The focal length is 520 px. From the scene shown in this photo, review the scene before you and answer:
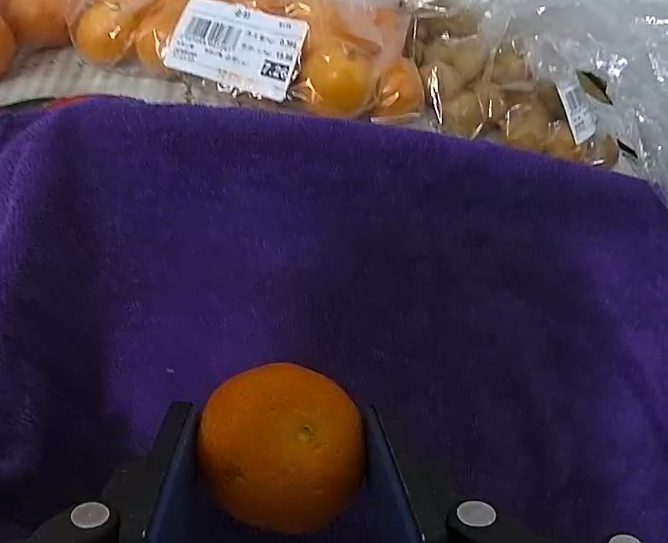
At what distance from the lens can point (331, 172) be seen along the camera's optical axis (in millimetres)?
177

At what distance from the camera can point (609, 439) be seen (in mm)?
168

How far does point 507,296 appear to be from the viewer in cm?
19.2

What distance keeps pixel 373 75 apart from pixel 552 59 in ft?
0.31

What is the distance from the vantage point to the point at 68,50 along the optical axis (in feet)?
0.71

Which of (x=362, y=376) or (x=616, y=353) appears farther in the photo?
(x=616, y=353)

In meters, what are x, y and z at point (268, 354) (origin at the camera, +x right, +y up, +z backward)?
(-0.020, -0.025, -0.153)

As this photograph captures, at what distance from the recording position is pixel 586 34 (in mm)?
219

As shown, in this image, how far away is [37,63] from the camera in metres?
0.21

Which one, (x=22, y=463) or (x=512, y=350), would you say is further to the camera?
(x=512, y=350)

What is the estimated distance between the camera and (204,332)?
151mm

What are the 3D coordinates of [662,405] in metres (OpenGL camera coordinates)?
(0.142, -0.055, -0.183)

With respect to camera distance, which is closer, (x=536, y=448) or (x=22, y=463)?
(x=22, y=463)

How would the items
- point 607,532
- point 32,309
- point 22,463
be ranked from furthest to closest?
1. point 607,532
2. point 32,309
3. point 22,463

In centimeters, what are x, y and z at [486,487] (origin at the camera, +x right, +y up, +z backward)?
(4.9, -6.6, -14.6)

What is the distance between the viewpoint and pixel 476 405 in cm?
16.2

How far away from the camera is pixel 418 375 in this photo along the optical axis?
16.3 cm

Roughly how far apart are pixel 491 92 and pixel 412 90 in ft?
0.13

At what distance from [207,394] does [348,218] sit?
8.1 centimetres

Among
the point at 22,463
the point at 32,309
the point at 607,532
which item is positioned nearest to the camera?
the point at 22,463

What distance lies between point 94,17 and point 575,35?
9.14 inches

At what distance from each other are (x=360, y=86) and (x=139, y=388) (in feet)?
0.50

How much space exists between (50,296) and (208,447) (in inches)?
2.39
